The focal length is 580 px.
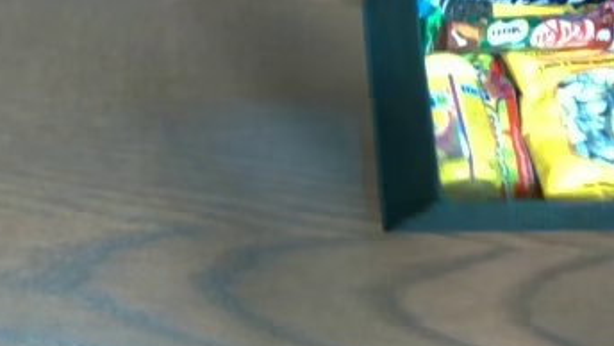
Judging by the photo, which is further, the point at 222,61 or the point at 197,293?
the point at 222,61

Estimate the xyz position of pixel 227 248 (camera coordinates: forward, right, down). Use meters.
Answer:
(0.370, -0.051, 0.049)

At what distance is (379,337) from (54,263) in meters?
0.209

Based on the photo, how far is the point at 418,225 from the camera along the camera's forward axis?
38.3 centimetres

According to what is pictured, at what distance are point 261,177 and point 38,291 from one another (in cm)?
15.6

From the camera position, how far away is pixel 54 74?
1.249 feet

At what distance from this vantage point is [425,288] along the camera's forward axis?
1.282 feet

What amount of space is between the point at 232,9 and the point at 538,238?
0.274 metres

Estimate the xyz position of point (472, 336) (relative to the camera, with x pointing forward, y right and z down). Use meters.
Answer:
(0.387, 0.109, 0.109)

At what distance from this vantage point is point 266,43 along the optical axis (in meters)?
0.422

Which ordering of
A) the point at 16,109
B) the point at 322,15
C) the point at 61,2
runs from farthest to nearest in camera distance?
the point at 322,15 > the point at 61,2 > the point at 16,109

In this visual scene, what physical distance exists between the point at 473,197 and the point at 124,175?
8.88 inches

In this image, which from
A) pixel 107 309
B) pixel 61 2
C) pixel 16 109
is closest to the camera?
pixel 107 309

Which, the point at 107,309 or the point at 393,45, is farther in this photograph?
the point at 393,45

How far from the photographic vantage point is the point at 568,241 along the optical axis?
1.392 feet

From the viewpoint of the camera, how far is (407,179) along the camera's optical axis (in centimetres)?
36.8

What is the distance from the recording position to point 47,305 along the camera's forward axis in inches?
13.24

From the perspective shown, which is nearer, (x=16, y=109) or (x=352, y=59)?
(x=16, y=109)

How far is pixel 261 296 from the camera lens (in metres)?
0.365

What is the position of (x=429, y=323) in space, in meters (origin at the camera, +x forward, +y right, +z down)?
(0.383, 0.080, 0.100)

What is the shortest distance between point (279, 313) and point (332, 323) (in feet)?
0.116

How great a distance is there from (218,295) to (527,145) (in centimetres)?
22.5

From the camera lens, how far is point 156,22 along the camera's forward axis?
40.8 cm
